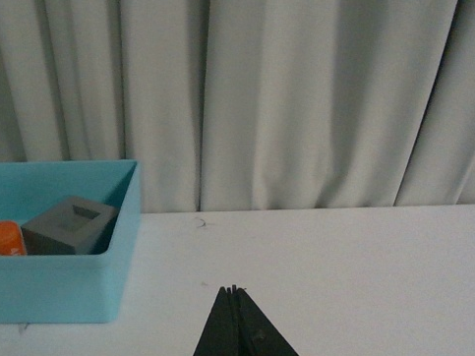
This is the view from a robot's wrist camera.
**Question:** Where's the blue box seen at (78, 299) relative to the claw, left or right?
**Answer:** Left.

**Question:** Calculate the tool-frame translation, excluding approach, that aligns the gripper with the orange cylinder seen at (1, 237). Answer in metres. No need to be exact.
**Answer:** Aligning the claw with the orange cylinder seen at (1, 237) in gripper coordinates takes 0.22 m to the left and 0.19 m down.

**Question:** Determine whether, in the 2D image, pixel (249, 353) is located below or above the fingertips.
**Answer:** Pixel (249, 353) appears below the fingertips in the 2D image.

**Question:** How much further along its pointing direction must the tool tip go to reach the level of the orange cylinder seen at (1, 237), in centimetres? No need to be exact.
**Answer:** It's 30 cm.

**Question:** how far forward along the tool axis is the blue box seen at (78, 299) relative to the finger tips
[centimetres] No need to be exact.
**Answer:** The blue box seen at (78, 299) is 23 cm ahead.

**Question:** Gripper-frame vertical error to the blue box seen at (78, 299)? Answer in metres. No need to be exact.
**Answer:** The up/down move of the end effector in its own frame that lines it up with the blue box seen at (78, 299) is 0.22 m down.

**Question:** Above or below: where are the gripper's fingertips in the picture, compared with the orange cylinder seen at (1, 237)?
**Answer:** The gripper's fingertips appear below the orange cylinder seen at (1, 237) in the picture.

